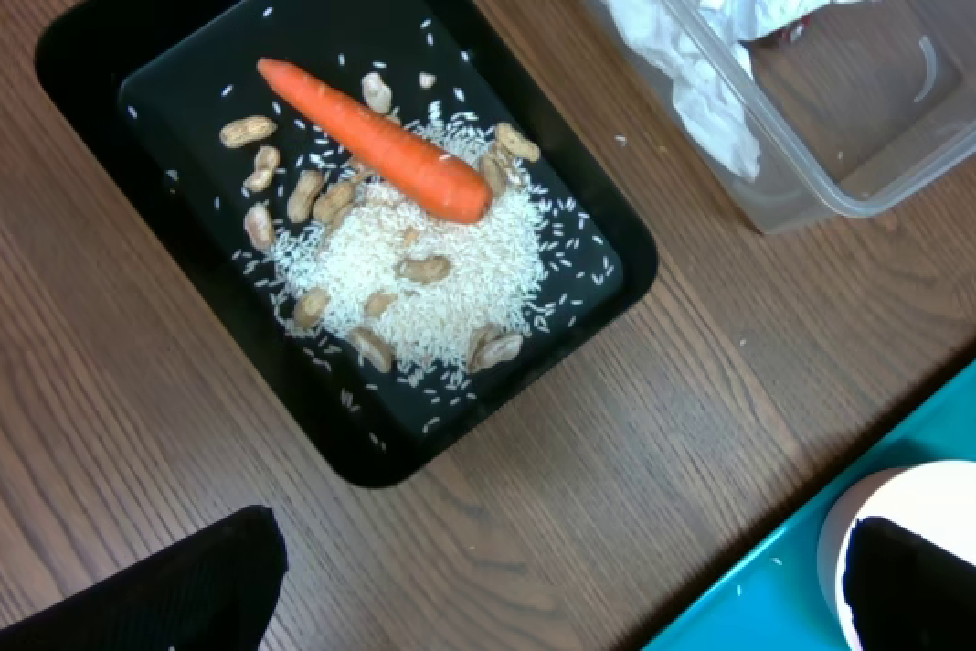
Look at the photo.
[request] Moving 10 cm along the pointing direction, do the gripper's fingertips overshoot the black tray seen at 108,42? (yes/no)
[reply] no
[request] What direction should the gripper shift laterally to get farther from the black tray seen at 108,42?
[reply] right
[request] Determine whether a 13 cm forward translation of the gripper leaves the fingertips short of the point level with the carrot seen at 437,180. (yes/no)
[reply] yes
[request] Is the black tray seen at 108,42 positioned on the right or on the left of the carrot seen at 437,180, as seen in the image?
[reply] left
